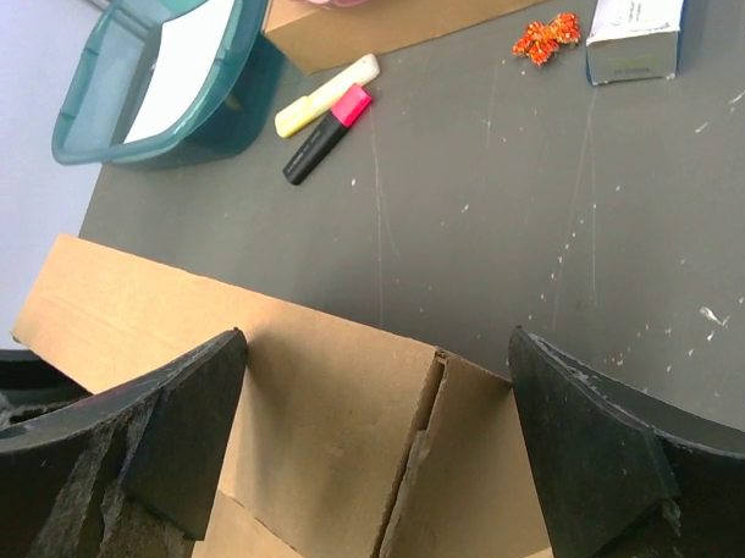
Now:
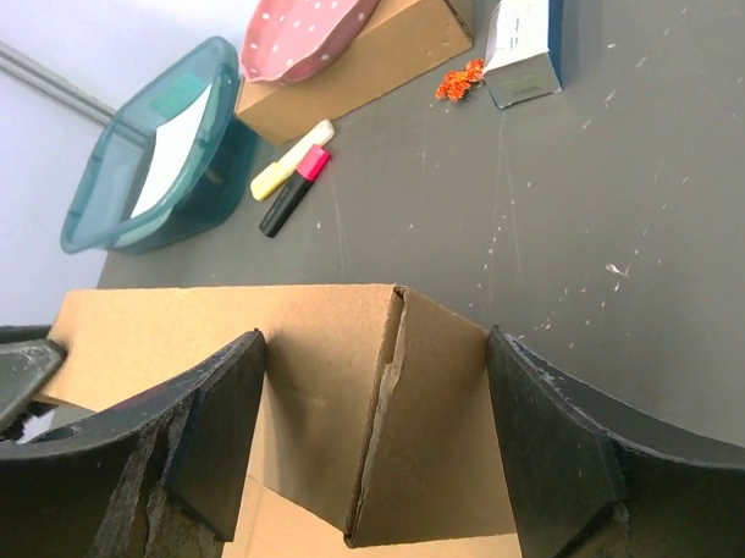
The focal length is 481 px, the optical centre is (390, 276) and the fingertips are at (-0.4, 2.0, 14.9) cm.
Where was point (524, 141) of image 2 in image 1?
[619, 131]
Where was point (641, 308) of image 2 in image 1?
[737, 367]
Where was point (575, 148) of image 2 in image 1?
[683, 155]
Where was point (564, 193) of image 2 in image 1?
[661, 209]
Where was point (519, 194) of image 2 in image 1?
[604, 198]
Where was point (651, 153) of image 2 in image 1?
out of view
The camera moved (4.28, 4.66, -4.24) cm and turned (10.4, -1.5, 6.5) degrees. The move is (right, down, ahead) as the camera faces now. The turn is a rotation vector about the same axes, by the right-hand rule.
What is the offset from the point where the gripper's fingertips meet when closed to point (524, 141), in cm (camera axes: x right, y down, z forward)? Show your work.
Same point in image 1: (619, 131)
Lens distortion: small
Corrected for the turn = (619, 131) rotated by (-10.4, 1.5, -6.5) degrees = (612, 196)
Parallax in x = 612 - 524 = 88 px
Pixels from centre = 612 - 390 = 222 px
Depth = (focal length × move right - pixels from centre × move ahead) / parallax = (481 × 4.28 - 222 × (-4.24)) / 88 = (2058.68 - (-941.28)) / 88 = 2999.96 / 88 = 34.1 cm
Right of the camera ≈ 9.6 cm
Down from the camera ≈ -9.7 cm
Offset = (right, down, depth) - fingertips = (9.6, -9.7, 34.1) - (-0.4, 2.0, 14.9) = (10.0, -11.7, 19.2) cm
Between the fingers? no
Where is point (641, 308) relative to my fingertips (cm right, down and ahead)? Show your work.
Same point in image 1: (737, 367)
Lens distortion: small
Corrected for the turn = (737, 367) rotated by (-10.4, 1.5, -6.5) degrees = (787, 420)
Parallax in x = 787 - 641 = 146 px
Pixels from centre = 787 - 390 = 397 px
Depth = (focal length × move right - pixels from centre × move ahead) / parallax = (481 × 4.28 - 397 × (-4.24)) / 146 = (2058.68 - (-1683.28)) / 146 = 3741.96 / 146 = 25.6 cm
Right of the camera = (x - centre x) × depth / focal length = (641 - 390) × 25.6 / 481 = 13.4 cm
Down from the camera = (y - centre y) × depth / focal length = (308 - 276) × 25.6 / 481 = 1.7 cm
Offset = (right, down, depth) - fingertips = (13.4, 1.7, 25.6) - (-0.4, 2.0, 14.9) = (13.8, -0.3, 10.7) cm
Between the fingers? no
